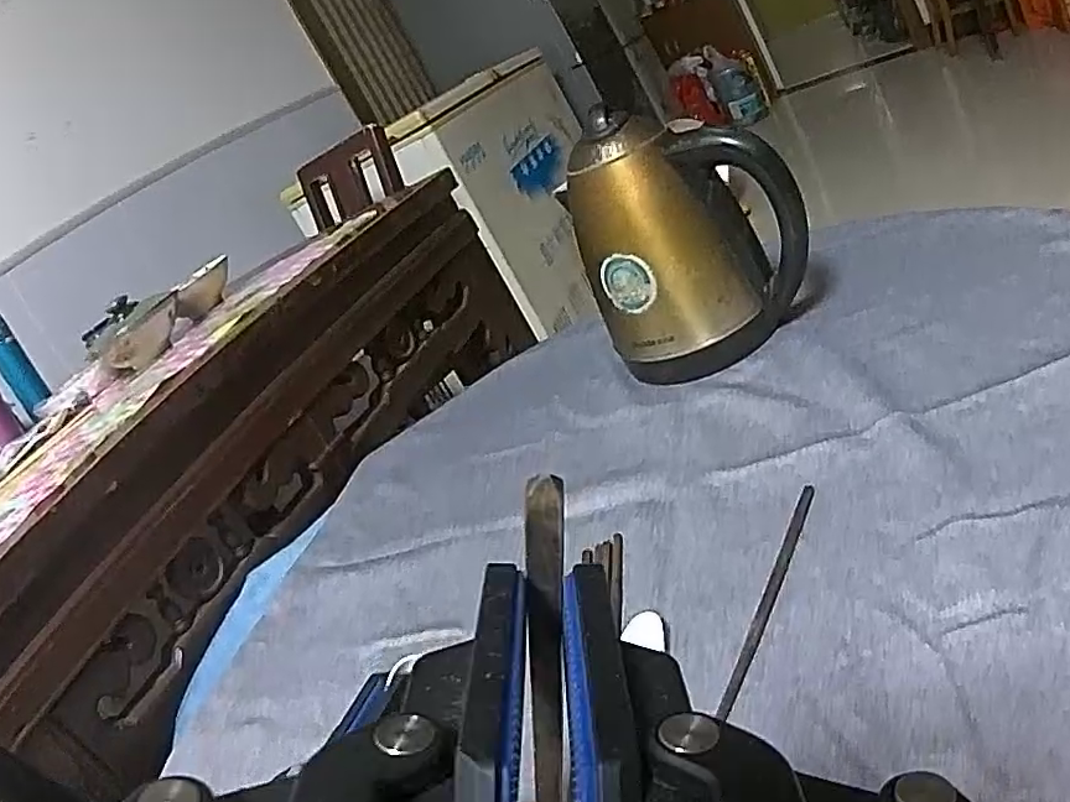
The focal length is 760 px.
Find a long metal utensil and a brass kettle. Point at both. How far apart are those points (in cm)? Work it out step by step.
Long metal utensil: at (800, 516), depth: about 42.7 cm
Brass kettle: at (690, 292), depth: about 60.0 cm
Gap across the image: about 15.6 cm
Depth gap = 60.0 - 42.7 = 17.3 cm
Distance = sqrt(gap across the image^2 + depth gap^2) = sqrt(15.6^2 + 17.3^2) = 23.3 cm
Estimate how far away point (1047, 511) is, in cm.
32.6
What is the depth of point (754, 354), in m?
0.613
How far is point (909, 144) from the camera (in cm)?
256.2
